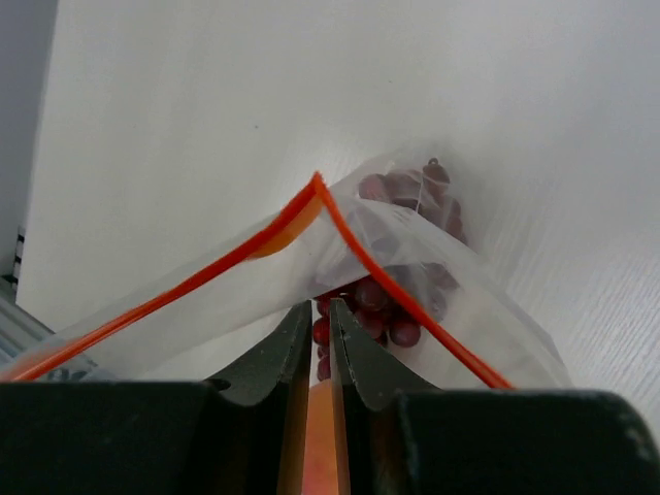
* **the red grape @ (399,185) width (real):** 23 mm
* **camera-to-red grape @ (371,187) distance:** 274 mm
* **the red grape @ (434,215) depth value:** 271 mm
